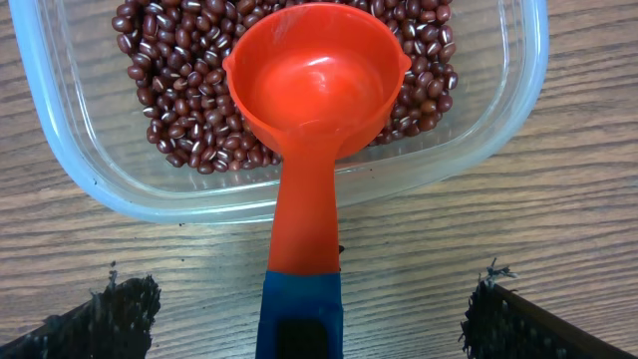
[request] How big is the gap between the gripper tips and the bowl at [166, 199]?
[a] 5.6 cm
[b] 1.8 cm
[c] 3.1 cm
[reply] [a]
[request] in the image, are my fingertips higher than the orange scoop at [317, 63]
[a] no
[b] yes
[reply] [a]
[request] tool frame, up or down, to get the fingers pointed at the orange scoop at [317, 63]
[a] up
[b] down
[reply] [a]
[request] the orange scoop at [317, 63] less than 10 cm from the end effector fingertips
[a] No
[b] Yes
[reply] [b]
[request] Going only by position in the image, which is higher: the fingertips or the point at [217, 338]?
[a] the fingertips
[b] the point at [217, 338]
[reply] [a]
